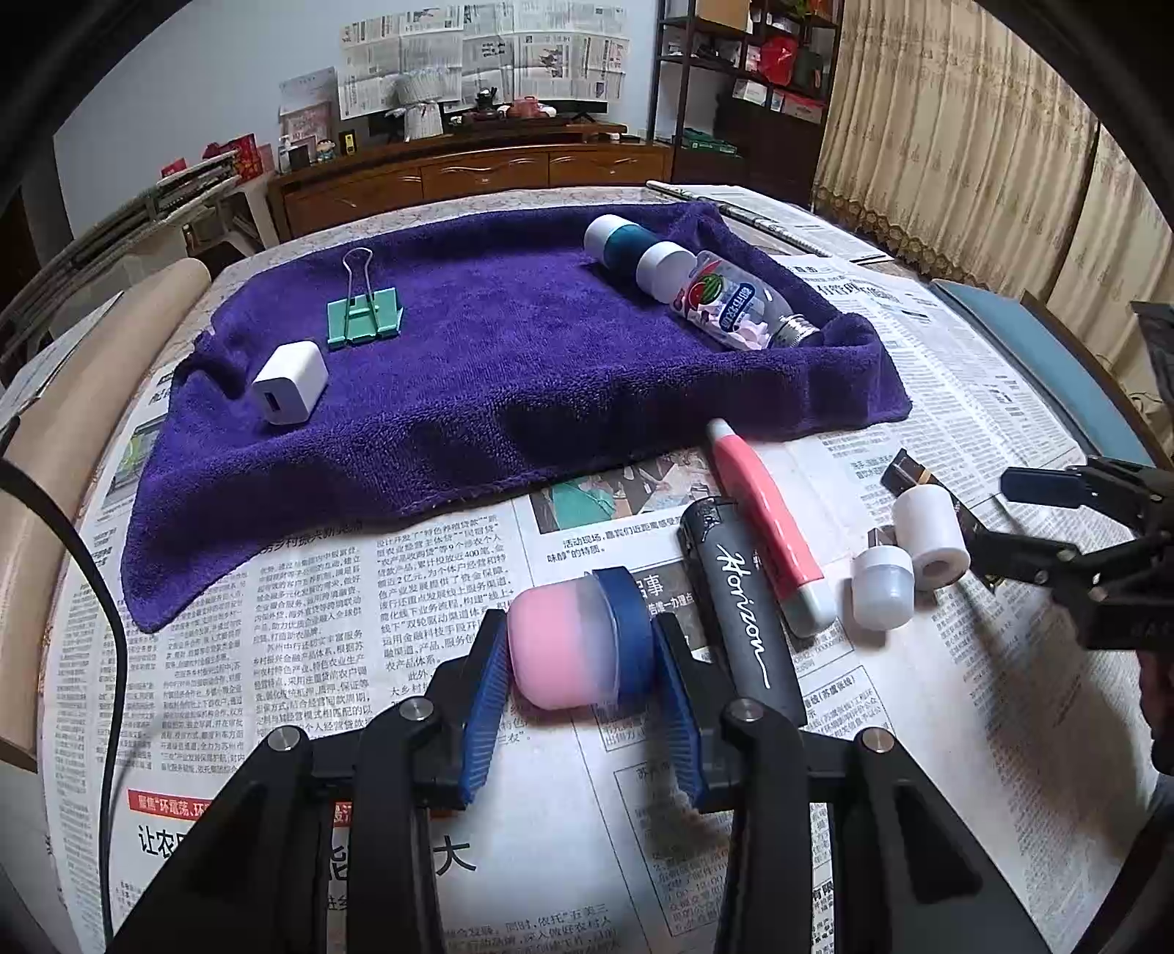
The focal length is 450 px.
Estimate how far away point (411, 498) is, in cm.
14.2
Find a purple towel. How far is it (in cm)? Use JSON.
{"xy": [422, 422], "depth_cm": 13.1}
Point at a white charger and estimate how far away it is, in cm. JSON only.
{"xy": [287, 389], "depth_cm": 16.0}
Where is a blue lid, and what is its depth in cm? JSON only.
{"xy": [633, 627], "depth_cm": 10.4}
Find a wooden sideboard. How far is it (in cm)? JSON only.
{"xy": [389, 177], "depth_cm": 138.2}
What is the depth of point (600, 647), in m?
0.103
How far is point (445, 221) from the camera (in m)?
0.253
